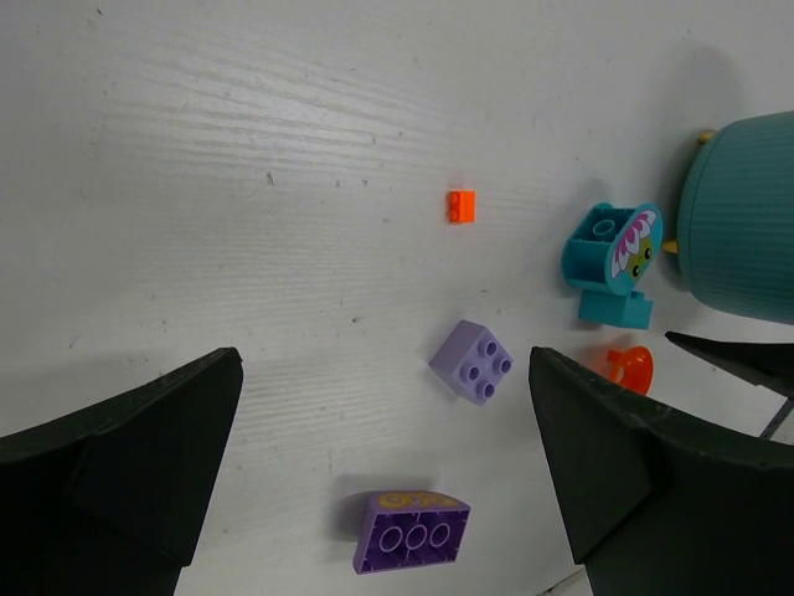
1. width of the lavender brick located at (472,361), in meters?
0.038 meters
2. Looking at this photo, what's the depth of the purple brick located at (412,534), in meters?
0.246 meters
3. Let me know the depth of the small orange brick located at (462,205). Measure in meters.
0.242 meters
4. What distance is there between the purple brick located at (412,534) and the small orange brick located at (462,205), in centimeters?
16.8 centimeters
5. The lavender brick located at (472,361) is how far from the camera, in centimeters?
24.7 centimeters
